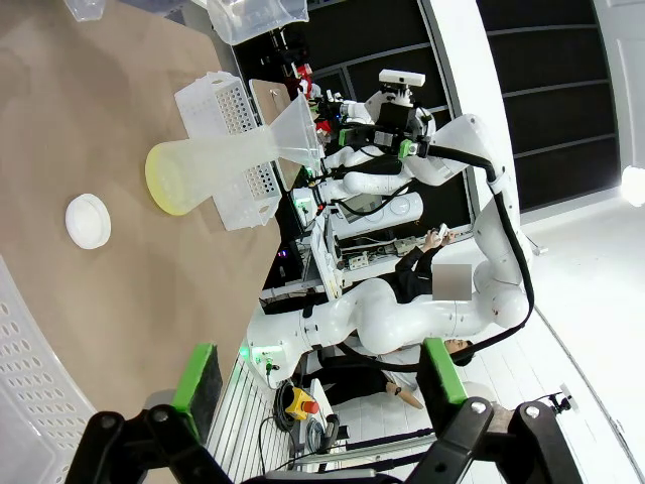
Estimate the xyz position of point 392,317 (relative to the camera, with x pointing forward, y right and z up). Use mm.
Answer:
(812, 163, -156)

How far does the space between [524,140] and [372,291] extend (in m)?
4.118

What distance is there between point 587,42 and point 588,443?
4496 mm

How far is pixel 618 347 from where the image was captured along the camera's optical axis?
2.148 metres

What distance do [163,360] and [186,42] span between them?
2.076ft

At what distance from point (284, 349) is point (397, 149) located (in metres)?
0.561

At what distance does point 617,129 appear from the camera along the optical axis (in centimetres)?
366.4

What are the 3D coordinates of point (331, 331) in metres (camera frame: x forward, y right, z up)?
(0.876, 0.024, -0.201)

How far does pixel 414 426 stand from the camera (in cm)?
254.7

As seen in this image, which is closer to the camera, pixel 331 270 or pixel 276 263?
pixel 331 270

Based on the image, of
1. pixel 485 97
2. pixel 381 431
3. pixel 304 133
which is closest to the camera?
pixel 304 133

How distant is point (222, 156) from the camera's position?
0.428 m

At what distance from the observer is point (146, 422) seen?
91 mm

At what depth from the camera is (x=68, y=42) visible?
293 millimetres

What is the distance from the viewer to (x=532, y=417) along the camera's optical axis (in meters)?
0.088

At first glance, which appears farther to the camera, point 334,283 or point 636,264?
point 636,264

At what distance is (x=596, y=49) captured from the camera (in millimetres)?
3223

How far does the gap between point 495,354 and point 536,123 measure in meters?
2.899

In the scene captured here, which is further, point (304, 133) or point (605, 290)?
point (605, 290)

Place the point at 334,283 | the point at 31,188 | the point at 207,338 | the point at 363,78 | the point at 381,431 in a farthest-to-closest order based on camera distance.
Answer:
the point at 363,78
the point at 381,431
the point at 334,283
the point at 207,338
the point at 31,188

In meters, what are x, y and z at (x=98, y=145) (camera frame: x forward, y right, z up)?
(0.341, -0.247, 0.114)

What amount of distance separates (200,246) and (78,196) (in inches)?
9.80

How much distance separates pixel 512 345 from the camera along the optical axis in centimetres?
280.3
